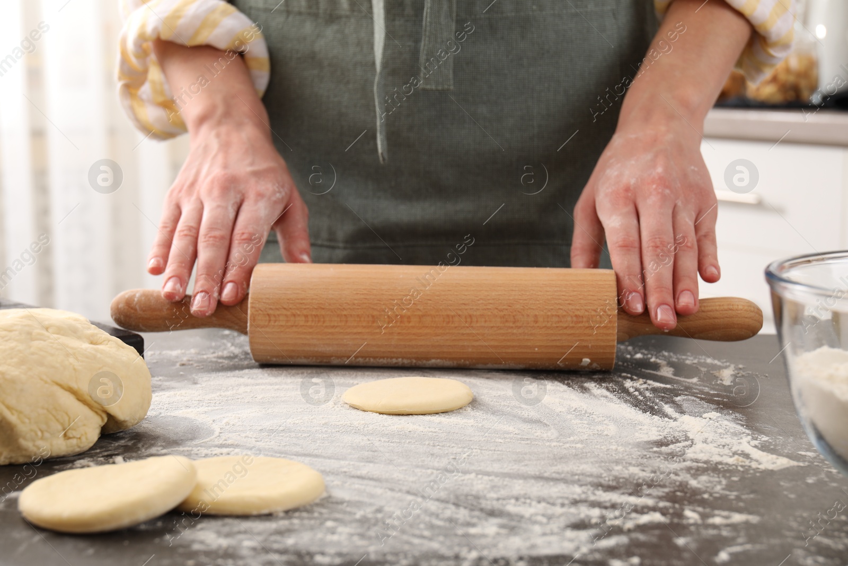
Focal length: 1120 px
Would you mind estimating how wide the rolling pin handle @ (701, 322) is?
Answer:
1.0 in
Estimate the physical length of the wooden rolling pin from the picture.
Options: 33.9 in | 16.9 in | 11.9 in | 23.9 in
Answer:
16.9 in
Along its longest axis, how long is the rolling pin handle @ (701, 322)?
Options: 3.7 in | 0.4 in | 0.9 in | 1.8 in
Answer:
3.7 in
